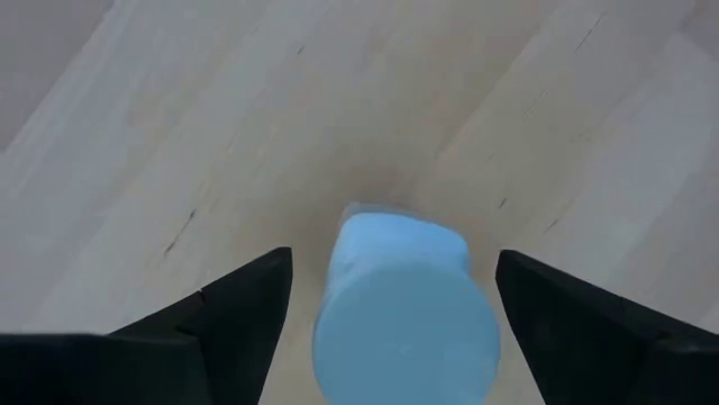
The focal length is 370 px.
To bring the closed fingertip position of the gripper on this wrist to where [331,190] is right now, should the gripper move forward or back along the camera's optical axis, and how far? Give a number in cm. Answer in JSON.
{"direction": "forward", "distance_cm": 4.1}

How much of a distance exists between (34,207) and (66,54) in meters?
0.063

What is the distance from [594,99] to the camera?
15.2 cm

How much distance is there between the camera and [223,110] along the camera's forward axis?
146 mm

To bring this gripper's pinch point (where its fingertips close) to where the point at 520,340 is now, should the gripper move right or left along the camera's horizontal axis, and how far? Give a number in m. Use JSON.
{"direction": "right", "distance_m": 0.031}

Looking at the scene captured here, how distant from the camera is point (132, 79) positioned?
144 millimetres

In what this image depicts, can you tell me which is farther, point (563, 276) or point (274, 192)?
point (274, 192)

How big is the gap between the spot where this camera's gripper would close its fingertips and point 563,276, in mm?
45

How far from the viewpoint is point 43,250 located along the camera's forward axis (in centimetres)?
14.8

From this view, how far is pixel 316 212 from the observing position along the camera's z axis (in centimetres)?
15.1

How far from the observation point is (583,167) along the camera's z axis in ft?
0.504

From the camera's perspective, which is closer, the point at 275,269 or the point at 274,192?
the point at 275,269

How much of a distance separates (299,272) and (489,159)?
9.3 centimetres

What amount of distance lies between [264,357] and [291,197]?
7.5 centimetres

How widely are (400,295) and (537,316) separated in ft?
0.119

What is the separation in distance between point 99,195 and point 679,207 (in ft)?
0.806

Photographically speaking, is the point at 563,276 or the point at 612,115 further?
the point at 612,115

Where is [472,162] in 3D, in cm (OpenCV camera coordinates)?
(4.6, -1.8, 15.2)

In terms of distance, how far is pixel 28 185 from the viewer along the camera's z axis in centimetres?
14.6

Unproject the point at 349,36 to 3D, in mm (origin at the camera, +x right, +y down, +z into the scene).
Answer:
(-5, -68, 146)

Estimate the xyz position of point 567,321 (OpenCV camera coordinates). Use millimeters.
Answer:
(43, 24, 75)

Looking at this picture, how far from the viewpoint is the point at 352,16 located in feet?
0.477

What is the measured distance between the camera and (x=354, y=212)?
5.86 inches

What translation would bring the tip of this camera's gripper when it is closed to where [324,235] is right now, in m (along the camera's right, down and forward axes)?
(-0.026, -0.007, 0.042)

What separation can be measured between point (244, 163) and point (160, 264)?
2.17 inches
